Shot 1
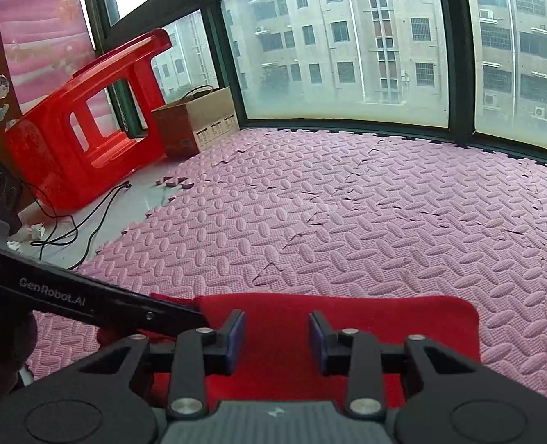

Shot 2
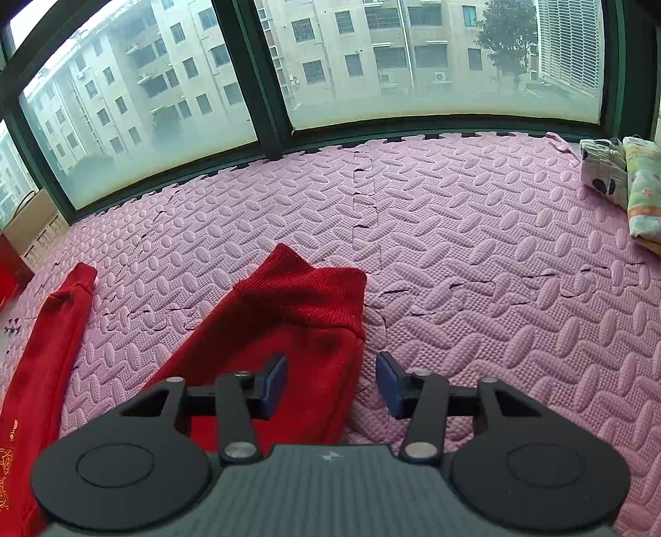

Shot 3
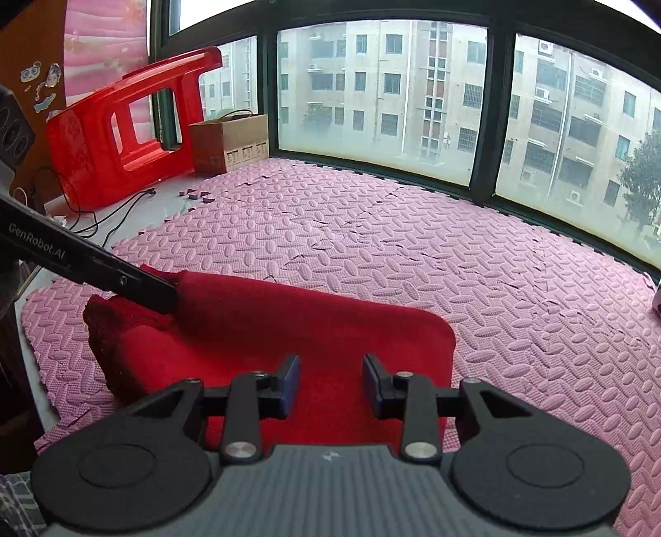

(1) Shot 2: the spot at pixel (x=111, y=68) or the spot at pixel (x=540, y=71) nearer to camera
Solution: That would be the spot at pixel (x=540, y=71).
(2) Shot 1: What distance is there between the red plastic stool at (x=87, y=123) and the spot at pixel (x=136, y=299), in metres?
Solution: Estimated: 1.020 m.
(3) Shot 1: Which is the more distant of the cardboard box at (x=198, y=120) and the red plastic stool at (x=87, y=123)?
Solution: The red plastic stool is more distant.
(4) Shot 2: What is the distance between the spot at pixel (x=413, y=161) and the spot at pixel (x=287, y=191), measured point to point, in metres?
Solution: About 0.152 m apart.
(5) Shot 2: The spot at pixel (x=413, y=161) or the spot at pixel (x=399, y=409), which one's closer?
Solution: The spot at pixel (x=399, y=409), I think.
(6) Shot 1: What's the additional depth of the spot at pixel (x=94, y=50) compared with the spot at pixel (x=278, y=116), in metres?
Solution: Roughly 0.155 m farther from the camera.
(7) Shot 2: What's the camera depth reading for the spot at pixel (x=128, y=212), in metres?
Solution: Its depth is about 0.449 m.
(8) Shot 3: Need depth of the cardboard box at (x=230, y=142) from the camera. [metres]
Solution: Estimated at 0.682 m.
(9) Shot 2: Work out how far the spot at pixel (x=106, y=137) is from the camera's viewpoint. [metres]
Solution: Around 0.439 m.
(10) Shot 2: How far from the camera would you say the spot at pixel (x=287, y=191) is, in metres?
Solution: Around 0.339 m.
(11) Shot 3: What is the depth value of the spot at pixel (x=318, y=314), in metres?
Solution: That's 0.174 m.
